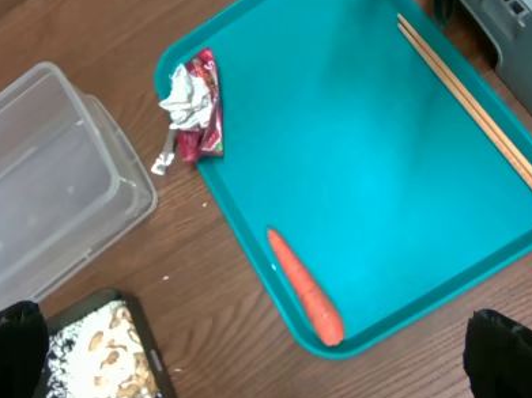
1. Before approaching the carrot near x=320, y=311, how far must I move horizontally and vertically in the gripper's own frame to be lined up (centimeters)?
Move 6.0 centimeters to the right and 23.6 centimeters down.
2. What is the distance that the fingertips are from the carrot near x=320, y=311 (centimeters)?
Around 34.9 centimeters to the carrot near x=320, y=311.
